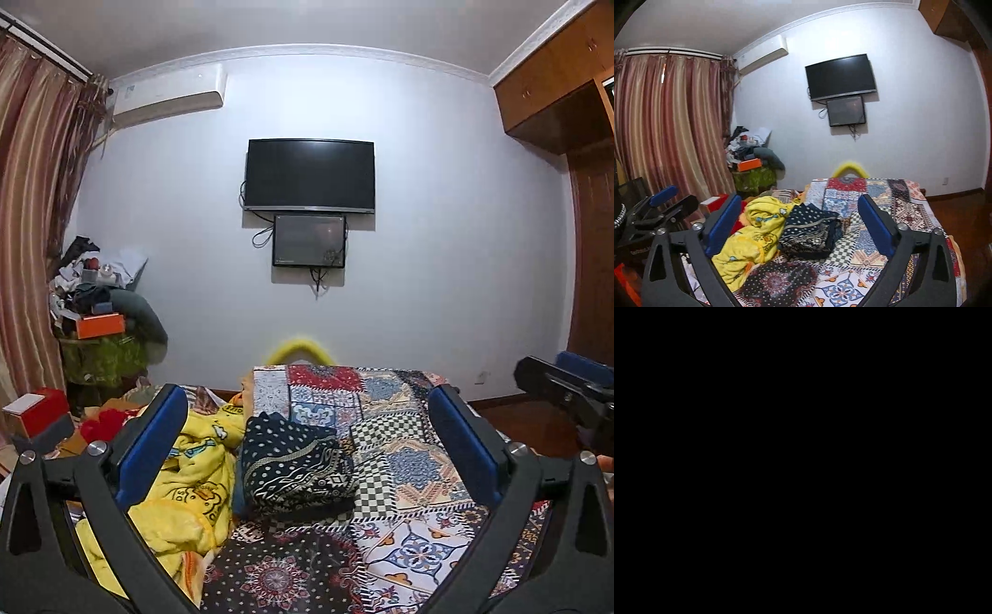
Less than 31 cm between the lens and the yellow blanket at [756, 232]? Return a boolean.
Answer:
False
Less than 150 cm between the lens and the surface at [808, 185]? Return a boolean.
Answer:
True
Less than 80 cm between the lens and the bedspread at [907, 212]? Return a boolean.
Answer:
True
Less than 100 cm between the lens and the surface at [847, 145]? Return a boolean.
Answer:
False
